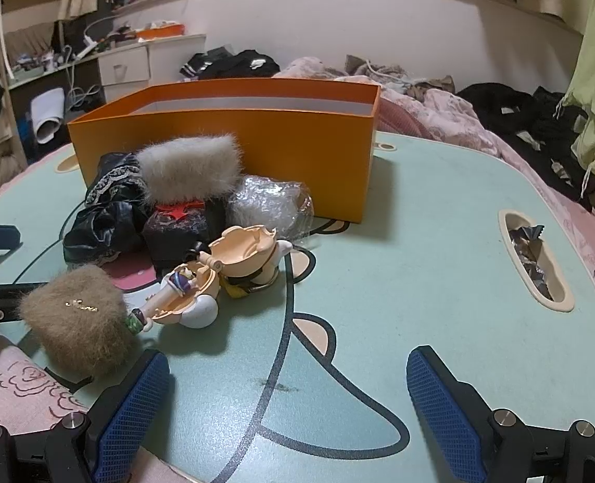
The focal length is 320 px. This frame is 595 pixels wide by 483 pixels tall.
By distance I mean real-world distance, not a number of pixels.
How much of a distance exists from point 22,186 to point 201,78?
1.20 meters

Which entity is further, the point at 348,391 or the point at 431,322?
the point at 431,322

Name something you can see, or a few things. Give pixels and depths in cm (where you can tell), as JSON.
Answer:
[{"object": "counter", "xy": [417, 244], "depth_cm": 19.1}, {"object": "pink bedding", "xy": [443, 114]}]

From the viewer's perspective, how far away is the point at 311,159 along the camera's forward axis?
179 millimetres

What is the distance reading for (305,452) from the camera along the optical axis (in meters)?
0.10

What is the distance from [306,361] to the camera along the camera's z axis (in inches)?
4.94

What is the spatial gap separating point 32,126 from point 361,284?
1.91 m

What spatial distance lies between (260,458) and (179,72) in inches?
62.73

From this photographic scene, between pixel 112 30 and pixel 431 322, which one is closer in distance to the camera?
pixel 431 322

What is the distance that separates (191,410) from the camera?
10.5cm

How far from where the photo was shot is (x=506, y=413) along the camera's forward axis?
0.209 ft

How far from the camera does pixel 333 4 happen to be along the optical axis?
1078 millimetres

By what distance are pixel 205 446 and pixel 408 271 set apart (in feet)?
0.44

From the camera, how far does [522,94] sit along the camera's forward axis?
0.92 m

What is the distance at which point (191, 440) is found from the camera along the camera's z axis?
9.5 centimetres

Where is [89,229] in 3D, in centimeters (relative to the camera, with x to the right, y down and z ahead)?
(-11.7, -0.9, 15.6)

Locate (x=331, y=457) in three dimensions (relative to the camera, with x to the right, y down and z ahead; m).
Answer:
(0.013, 0.074, 0.093)

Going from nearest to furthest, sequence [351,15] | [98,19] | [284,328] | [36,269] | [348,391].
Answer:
1. [348,391]
2. [284,328]
3. [36,269]
4. [351,15]
5. [98,19]
